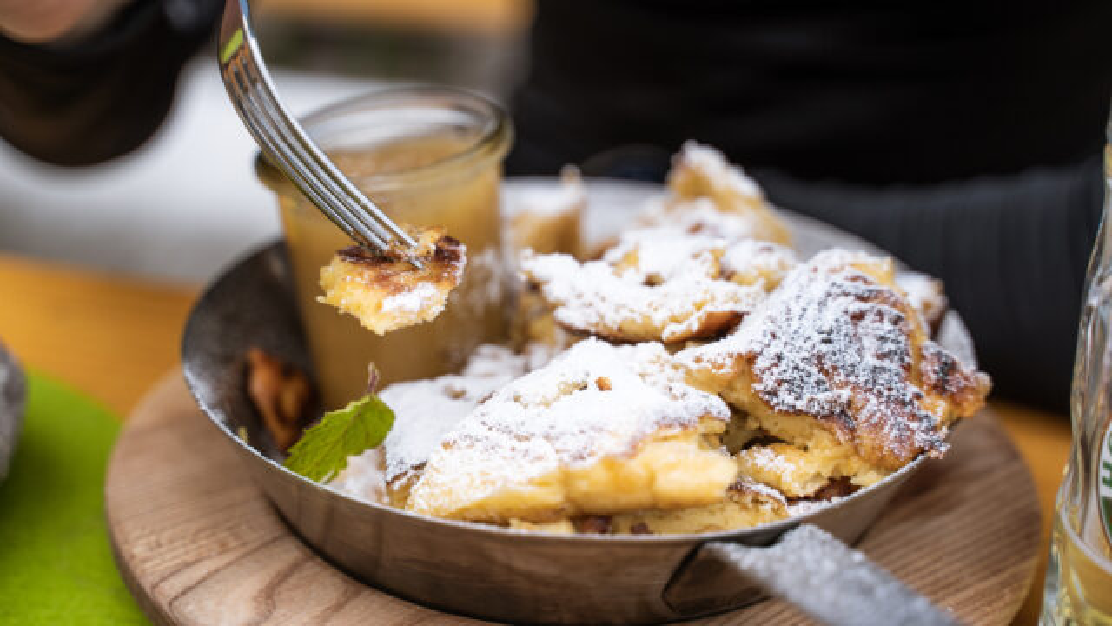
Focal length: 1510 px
<question>farther from camera: the glass jar seen at <409, 188> or the shredded pancake seen at <581, 444>? Reply in plain English.</question>
<answer>The glass jar is further.</answer>
<question>farther from camera: the stack of pancake pieces seen at <676, 372> or the point at <485, 266>? Reply in plain English.</question>
<answer>The point at <485, 266> is further.</answer>
<question>farther from camera: the point at <221, 492> or the point at <786, 484>? Reply in plain English.</question>
<answer>The point at <221, 492> is further.</answer>
<question>Depth to the mint leaf sprig seen at <341, 437>, please. Reply in plain English.</question>
<answer>Roughly 38.3 centimetres from the viewpoint.</answer>
